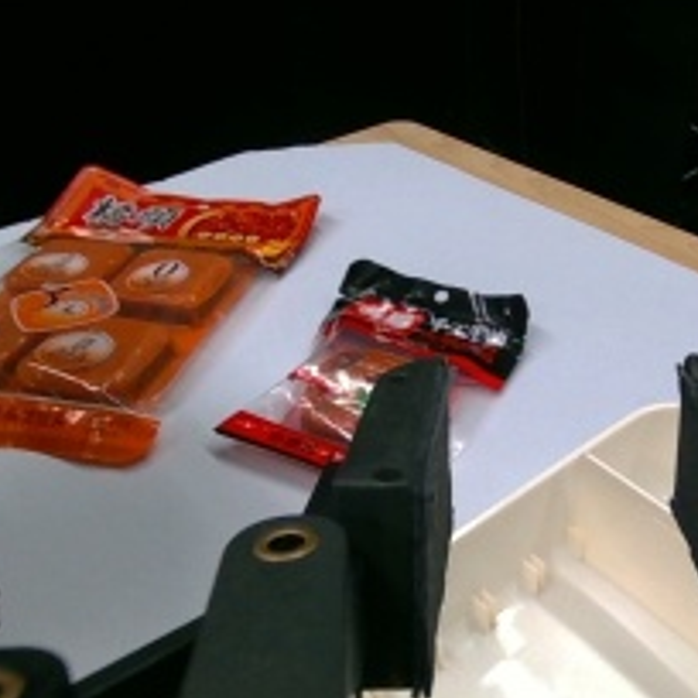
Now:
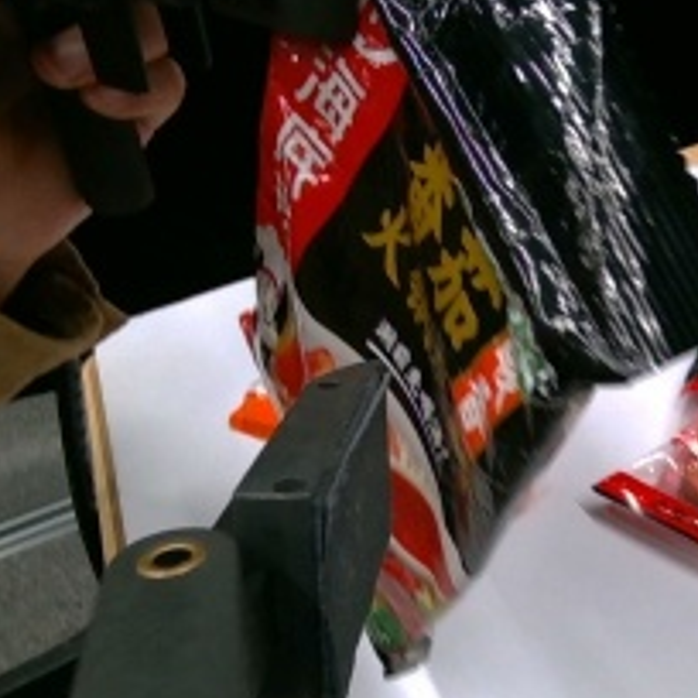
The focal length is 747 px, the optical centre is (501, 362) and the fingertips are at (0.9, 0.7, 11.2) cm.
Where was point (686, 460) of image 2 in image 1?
[303, 393]
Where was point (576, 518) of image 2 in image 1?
[202, 461]
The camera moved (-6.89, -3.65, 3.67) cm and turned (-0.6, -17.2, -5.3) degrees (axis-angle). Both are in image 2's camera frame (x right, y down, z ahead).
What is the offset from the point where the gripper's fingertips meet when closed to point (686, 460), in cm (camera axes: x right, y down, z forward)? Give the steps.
In image 1: (303, 393)
Lens distortion: small
With the camera's turn undone = (303, 393) rotated by (0.6, 17.2, 5.3) degrees = (530, 377)
Shift in x = 530 - 686 = -156 px
Pixels from centre = 530 - 501 = 29 px
Depth = (focal length × move right - pixels from centre × move ahead) / shift = (747 × (-6.89) - 29 × 3.67) / (-156) = (-5146.83 - 106.43) / (-156) = -5253.26 / (-156) = 33.7 cm
Right of the camera = (x - centre x) × depth / focal length = (686 - 501) × 33.7 / 747 = 8.3 cm
Down from the camera = (y - centre y) × depth / focal length = (460 - 362) × 33.7 / 747 = 4.4 cm
Offset = (right, down, depth) - fingertips = (8.3, 4.4, 33.7) - (0.9, 0.7, 11.2) = (7.4, 3.7, 22.5) cm
If I closed now, would that point be between the fingertips? no
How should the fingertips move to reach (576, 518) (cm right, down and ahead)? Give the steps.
In image 1: (202, 461)
Lens distortion: small
With the camera's turn undone = (202, 461) rotated by (0.6, 17.2, 5.3) degrees = (434, 430)
Shift in x = 434 - 576 = -142 px
Pixels from centre = 434 - 501 = -67 px
Depth = (focal length × move right - pixels from centre × move ahead) / shift = (747 × (-6.89) - (-67) × 3.67) / (-142) = (-5146.83 - (-245.89)) / (-142) = -4900.94 / (-142) = 34.5 cm
Right of the camera = (x - centre x) × depth / focal length = (576 - 501) × 34.5 / 747 = 3.5 cm
Down from the camera = (y - centre y) × depth / focal length = (518 - 362) × 34.5 / 747 = 7.2 cm
Offset = (right, down, depth) - fingertips = (3.5, 7.2, 34.5) - (0.9, 0.7, 11.2) = (2.6, 6.5, 23.3) cm
If I closed now, would that point be between the fingertips? no
